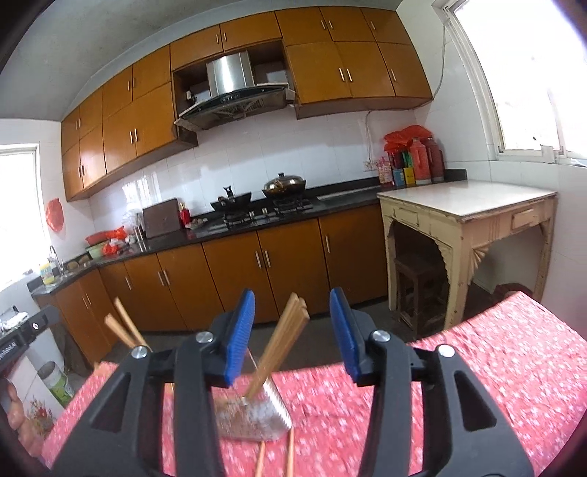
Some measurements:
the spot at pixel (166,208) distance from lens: 180.7 centimetres
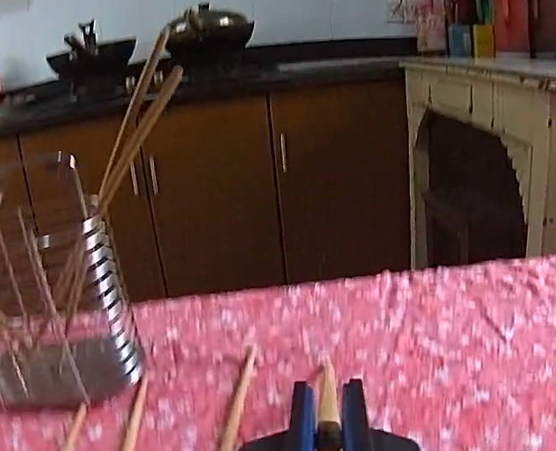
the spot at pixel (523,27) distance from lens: 158.2 centimetres
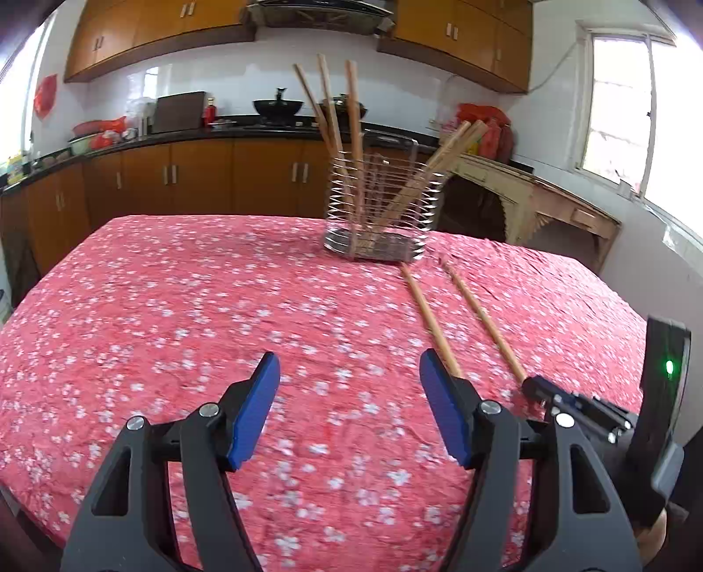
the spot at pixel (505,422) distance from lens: 6.3 centimetres
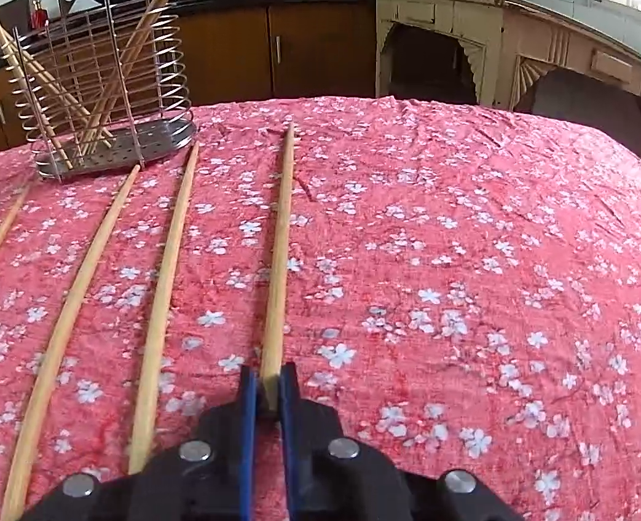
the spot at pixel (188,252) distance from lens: 18.4 centimetres
